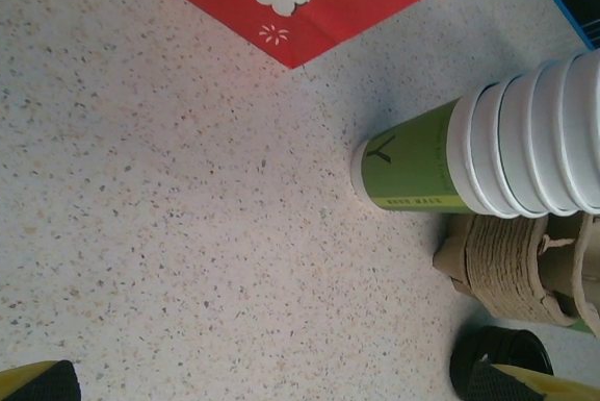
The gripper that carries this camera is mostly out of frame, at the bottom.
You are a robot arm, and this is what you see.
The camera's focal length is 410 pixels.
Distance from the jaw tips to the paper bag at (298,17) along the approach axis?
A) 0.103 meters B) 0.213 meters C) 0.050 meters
B
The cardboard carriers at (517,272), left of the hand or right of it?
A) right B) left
A
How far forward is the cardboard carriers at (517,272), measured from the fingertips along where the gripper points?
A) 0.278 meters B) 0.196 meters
B
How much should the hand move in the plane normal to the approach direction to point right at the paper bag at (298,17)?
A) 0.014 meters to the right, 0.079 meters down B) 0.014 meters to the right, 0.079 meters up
B
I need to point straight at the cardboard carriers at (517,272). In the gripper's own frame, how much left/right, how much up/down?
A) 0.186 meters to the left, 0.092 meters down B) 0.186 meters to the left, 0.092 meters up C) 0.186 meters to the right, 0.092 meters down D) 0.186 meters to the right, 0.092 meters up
C
